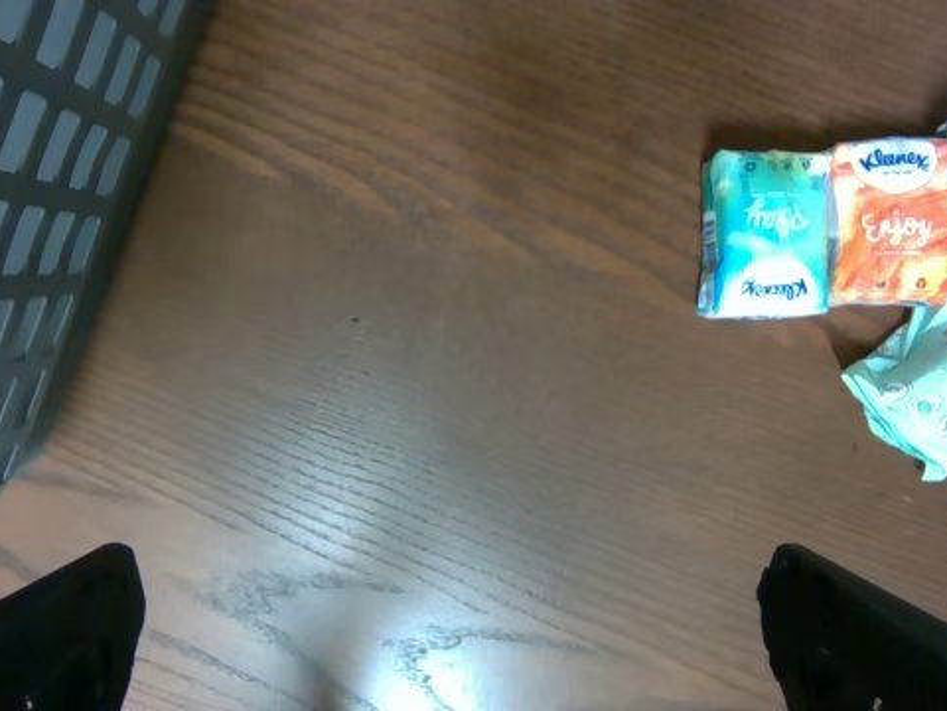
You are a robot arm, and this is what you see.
What's the left/right, up/down, in/out move that gets the jaws onto the orange Kleenex pack at (x=888, y=170) (centimeters)?
=> right by 19.6, up by 2.3, forward by 21.8
lateral offset of the teal wipes packet at (x=928, y=386) from the gripper fingers (centimeters)?
=> right by 21.6
Would the teal wipes packet at (x=928, y=386) remain out ahead of the end effector after it moves 40 centimetres forward? Return a boolean.
=> false
